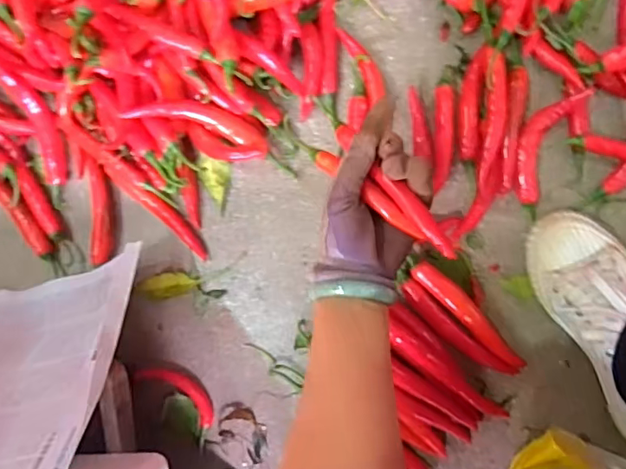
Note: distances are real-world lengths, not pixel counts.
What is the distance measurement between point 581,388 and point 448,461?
15.0 cm

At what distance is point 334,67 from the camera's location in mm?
526

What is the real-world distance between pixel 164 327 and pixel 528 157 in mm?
415

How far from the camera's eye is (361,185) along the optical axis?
1.285 feet

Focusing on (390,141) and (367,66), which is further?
(367,66)

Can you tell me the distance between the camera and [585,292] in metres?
0.440

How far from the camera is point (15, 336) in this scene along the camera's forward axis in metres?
0.547

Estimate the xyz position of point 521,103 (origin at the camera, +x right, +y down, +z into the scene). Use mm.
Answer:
(202, -127, 493)

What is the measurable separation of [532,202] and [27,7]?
1.712 feet

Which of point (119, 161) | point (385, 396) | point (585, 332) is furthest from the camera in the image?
point (119, 161)

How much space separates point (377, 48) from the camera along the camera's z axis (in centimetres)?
53.4

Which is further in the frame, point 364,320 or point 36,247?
point 36,247

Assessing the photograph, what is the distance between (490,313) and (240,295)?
259 millimetres

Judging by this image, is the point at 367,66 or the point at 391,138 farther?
the point at 367,66

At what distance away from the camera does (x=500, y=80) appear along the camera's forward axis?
0.486 m

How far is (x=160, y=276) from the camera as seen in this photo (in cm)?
56.8

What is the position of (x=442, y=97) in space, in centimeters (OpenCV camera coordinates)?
(12.6, -13.3, 49.9)

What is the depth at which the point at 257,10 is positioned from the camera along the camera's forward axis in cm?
49.3

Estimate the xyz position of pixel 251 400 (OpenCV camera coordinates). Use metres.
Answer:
(-0.064, 0.174, 0.556)

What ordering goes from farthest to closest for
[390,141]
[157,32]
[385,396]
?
1. [157,32]
2. [390,141]
3. [385,396]

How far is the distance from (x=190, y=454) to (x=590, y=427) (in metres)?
0.407

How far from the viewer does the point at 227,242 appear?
56.9 cm

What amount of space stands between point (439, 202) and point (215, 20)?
0.271 meters
